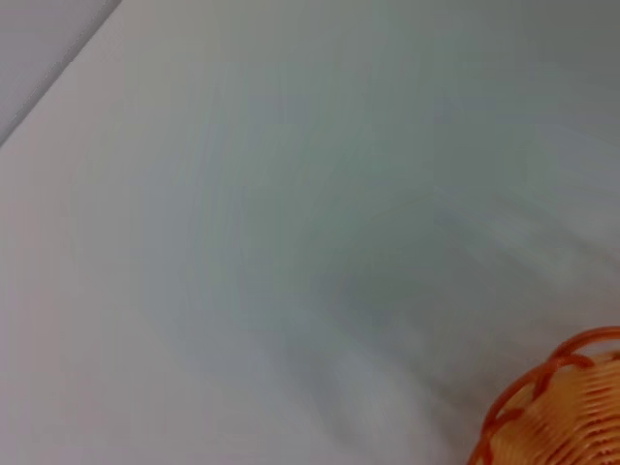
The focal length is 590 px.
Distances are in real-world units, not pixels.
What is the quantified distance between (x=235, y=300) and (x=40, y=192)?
107 millimetres

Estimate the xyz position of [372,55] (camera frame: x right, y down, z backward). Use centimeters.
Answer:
(3.0, -7.8, -25.7)

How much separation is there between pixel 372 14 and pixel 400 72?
3.0 centimetres

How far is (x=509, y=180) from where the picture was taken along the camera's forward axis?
0.775 feet

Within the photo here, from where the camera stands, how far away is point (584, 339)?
0.211 meters

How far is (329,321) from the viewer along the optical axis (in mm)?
238

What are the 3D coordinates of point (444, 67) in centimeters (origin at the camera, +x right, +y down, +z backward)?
(5.9, -7.1, -25.0)

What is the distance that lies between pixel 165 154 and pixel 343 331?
11.2 cm

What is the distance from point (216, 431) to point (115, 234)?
0.095 meters

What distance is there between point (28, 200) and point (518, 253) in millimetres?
214

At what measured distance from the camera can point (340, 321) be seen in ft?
0.779

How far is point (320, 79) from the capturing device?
0.851ft

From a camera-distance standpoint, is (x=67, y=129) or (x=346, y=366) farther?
(x=67, y=129)

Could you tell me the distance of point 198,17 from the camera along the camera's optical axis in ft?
0.905

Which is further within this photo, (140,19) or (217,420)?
(140,19)

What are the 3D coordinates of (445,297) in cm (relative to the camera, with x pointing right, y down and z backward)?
(5.6, 2.5, -23.2)

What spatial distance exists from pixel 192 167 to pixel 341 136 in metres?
0.067

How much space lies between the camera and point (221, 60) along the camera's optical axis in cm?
27.0

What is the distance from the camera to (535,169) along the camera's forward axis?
23.5cm

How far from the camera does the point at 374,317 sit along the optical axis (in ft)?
0.773

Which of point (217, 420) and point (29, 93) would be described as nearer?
point (217, 420)
